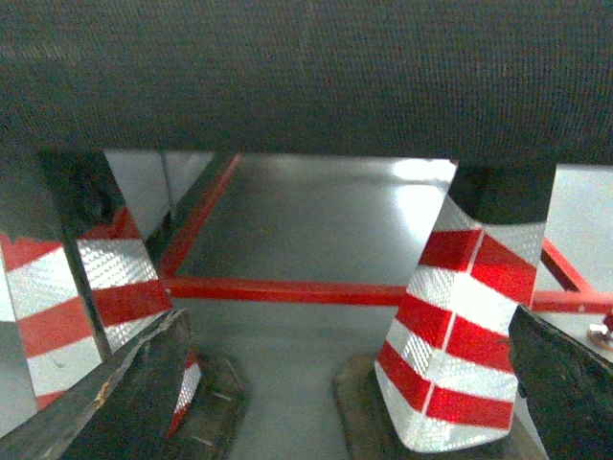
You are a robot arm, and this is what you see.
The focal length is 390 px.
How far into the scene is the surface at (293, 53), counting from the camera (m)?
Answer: 0.117 metres
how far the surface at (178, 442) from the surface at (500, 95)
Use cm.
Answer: 75.1 centimetres
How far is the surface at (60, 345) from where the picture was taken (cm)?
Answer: 51.0 centimetres
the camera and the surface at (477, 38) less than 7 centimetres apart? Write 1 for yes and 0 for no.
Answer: 0
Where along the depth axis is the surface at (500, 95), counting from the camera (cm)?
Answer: 12.4 centimetres
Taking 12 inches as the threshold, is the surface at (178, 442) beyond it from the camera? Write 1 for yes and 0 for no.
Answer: 1
